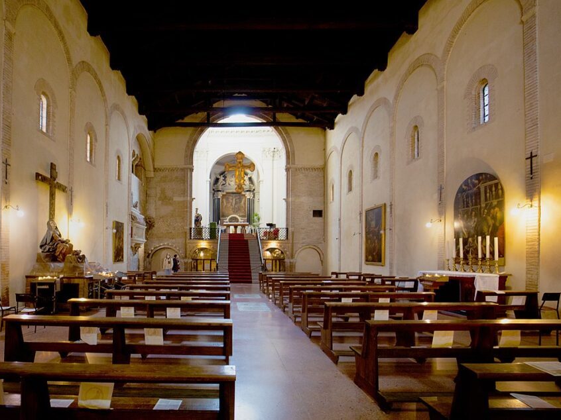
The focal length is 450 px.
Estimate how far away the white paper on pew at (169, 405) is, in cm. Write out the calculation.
Edges: (155, 403), (181, 405)
True size ≈ 19.9 cm
Size in the image = √((181 - 155)² + (405 - 403)²) = 26 px
Depth = focal length × true size / size in the image = 450 × 19.9 / 26 = 344.4 cm
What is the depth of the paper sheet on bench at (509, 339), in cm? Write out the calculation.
Edges: (499, 339), (521, 339)
True size ≈ 21.0 cm
Size in the image = 521 - 499 = 22 px
Depth = focal length × true size / size in the image = 450 × 21.0 / 22 = 429.5 cm
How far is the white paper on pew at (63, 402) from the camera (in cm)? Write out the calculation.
Edges: (49, 401), (74, 401)
True size ≈ 16.0 cm
Size in the image = 74 - 49 = 25 px
Depth = focal length × true size / size in the image = 450 × 16.0 / 25 = 288.0 cm
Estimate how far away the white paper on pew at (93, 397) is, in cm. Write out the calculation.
Edges: (77, 395), (112, 395)
True size ≈ 19.4 cm
Size in the image = 112 - 77 = 35 px
Depth = focal length × true size / size in the image = 450 × 19.4 / 35 = 249.4 cm
